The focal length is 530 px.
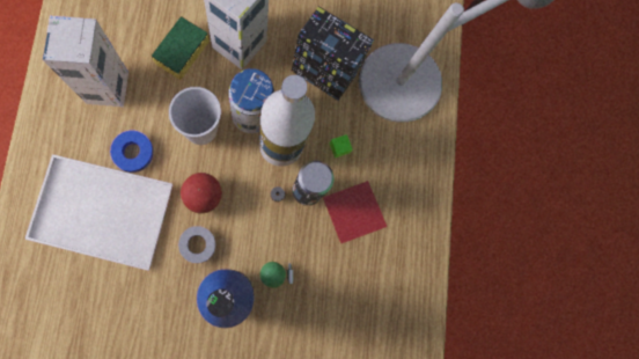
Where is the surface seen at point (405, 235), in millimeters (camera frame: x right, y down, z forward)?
(143, 94, 933)

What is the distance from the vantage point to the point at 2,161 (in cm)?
173.5

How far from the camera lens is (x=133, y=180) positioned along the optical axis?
88.8 cm

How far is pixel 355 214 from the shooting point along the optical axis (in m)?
0.93

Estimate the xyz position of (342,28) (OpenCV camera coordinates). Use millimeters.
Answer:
(34, -231, 818)

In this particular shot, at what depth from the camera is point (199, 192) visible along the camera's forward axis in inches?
33.01

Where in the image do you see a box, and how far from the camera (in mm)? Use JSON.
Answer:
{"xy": [86, 60], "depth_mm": 708}

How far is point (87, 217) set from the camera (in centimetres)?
86.7

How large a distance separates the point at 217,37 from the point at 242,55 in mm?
54

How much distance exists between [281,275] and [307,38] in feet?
1.22

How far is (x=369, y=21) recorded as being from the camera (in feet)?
3.26

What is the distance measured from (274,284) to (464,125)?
1.30 m

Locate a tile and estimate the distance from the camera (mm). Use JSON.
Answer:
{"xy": [354, 212], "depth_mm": 927}

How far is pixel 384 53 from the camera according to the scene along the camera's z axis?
3.187 feet

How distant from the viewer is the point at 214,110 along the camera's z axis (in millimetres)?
866

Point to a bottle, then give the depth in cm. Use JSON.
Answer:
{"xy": [286, 123], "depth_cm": 71.4}
